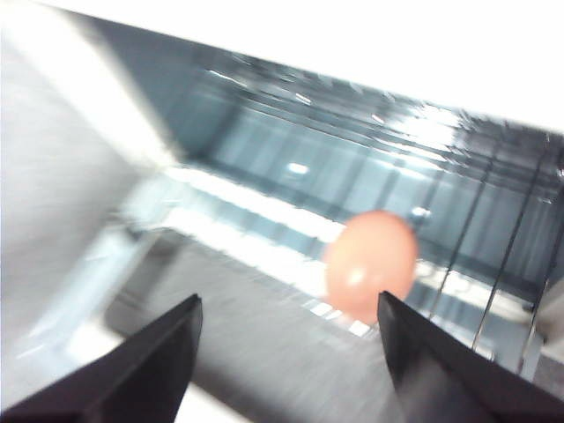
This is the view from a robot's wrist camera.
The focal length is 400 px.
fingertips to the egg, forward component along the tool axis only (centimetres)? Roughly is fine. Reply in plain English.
7 cm in the pointing direction.

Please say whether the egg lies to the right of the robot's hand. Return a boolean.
True

